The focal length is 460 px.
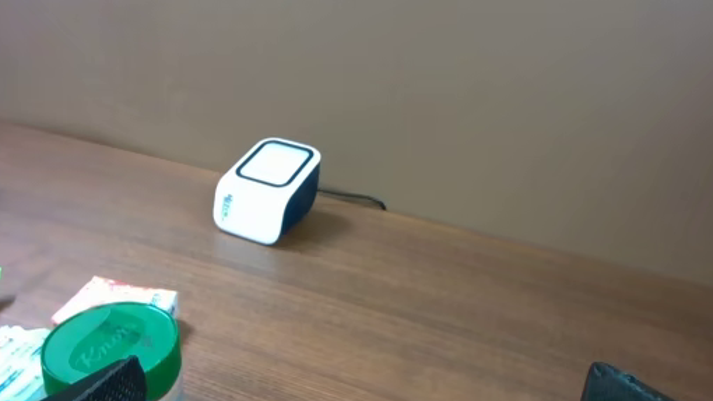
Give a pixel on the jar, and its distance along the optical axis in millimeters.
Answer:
(102, 333), 244 millimeters

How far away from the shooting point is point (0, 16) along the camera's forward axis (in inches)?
28.11

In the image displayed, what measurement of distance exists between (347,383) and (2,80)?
2.597 ft

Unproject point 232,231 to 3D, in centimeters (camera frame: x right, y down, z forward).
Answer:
(-14.3, 3.6, 52.9)

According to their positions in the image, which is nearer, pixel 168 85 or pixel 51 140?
pixel 168 85

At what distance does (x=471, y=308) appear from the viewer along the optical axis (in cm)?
45.9

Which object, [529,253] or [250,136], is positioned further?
[250,136]

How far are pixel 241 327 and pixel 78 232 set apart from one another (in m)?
0.239

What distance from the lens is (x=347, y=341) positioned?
1.270ft

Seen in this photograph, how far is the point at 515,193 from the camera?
23.56 inches

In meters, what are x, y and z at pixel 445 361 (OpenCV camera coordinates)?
(0.076, 0.137, 0.380)

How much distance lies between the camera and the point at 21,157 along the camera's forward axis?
2.157ft

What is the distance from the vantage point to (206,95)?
0.670 meters

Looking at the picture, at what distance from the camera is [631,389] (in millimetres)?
77

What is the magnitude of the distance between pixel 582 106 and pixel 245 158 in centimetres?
41.0

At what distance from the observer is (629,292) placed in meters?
0.529

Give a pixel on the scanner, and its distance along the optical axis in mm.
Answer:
[267, 189], 514 mm

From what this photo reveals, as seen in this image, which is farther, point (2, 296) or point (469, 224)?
point (469, 224)

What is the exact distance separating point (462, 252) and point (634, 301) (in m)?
0.203
